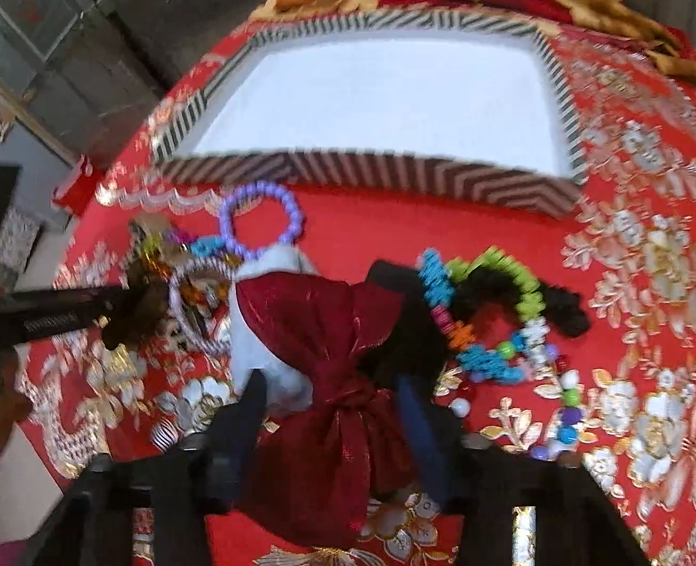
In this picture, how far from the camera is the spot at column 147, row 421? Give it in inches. about 7.2 in
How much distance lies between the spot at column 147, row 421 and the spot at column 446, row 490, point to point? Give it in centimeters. about 20.4 cm
